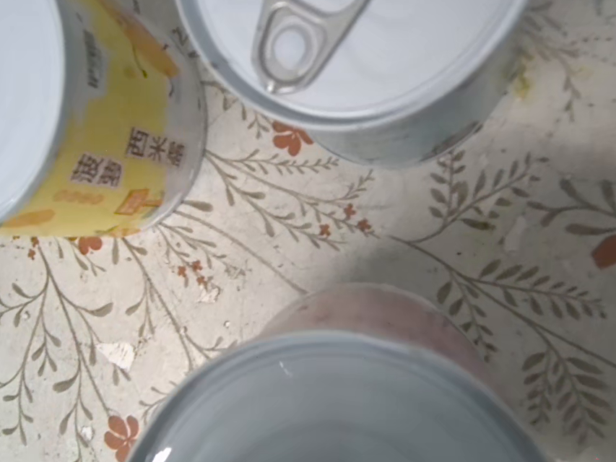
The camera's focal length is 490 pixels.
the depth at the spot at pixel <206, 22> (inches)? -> It's roughly 4.2 inches from the lens.
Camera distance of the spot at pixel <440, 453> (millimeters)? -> Somewhere near 68 millimeters.
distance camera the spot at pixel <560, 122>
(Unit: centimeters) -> It's about 13.7 centimeters away.
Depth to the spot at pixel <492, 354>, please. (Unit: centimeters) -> I'd estimate 14.2 centimeters.
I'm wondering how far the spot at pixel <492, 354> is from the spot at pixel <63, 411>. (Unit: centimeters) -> I'd say 16.2 centimeters.
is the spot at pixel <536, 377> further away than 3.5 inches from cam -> Yep
